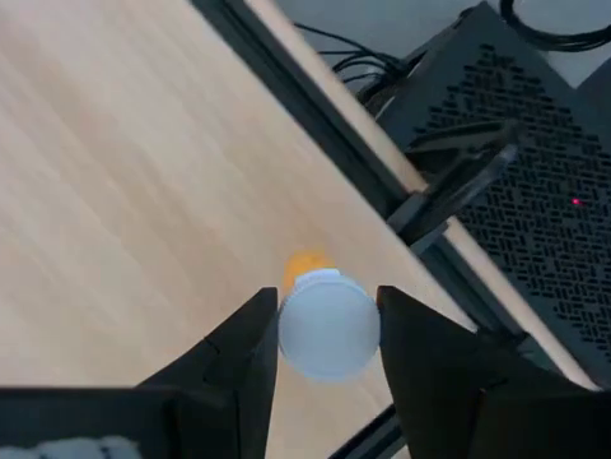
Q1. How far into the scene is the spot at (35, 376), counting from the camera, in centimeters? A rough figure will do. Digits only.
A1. 17

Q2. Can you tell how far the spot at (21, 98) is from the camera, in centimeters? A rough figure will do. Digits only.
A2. 15

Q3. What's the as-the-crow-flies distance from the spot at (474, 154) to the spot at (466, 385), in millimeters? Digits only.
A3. 156

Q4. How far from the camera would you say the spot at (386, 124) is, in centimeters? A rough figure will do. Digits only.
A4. 49

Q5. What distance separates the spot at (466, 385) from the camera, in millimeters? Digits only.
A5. 63

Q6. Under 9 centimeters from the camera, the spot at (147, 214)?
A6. Nope.

